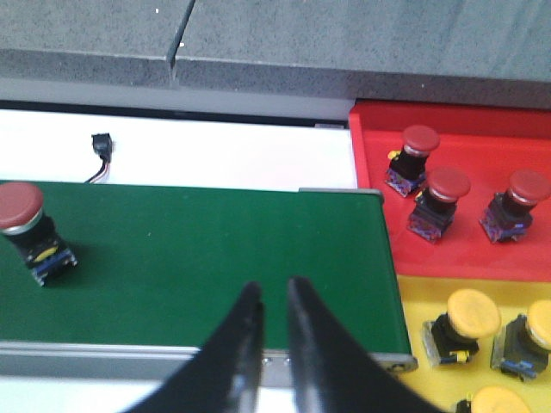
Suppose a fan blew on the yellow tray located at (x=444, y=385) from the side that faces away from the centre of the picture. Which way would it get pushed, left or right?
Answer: left
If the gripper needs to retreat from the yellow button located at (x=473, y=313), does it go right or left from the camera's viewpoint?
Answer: left
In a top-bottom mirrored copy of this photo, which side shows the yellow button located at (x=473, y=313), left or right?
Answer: right
